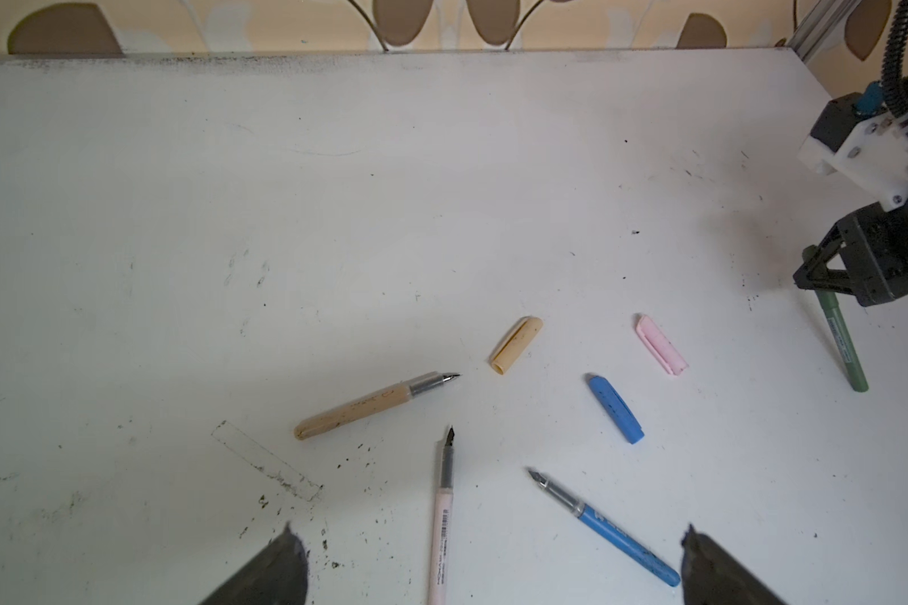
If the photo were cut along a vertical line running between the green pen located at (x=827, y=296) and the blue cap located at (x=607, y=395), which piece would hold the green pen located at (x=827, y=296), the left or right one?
right

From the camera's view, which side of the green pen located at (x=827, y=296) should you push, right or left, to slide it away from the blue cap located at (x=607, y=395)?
left

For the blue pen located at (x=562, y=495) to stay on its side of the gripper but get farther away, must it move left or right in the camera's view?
right

